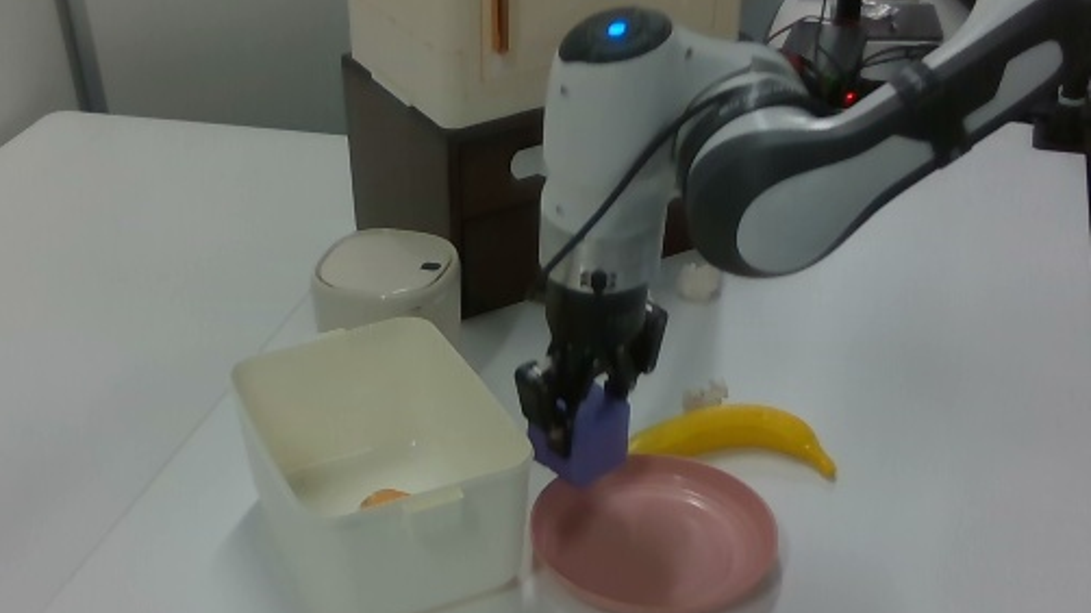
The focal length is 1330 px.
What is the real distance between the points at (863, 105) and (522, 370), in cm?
31.2
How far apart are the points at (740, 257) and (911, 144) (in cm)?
11.6
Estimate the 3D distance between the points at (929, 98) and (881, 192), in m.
0.060
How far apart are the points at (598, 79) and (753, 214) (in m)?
0.129
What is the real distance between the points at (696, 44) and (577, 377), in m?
0.268
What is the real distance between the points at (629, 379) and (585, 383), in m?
0.061
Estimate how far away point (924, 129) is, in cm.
77.3
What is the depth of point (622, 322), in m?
0.957
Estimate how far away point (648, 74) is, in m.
0.819
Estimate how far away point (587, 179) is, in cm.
86.5
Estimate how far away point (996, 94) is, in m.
0.767
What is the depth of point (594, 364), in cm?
99.5
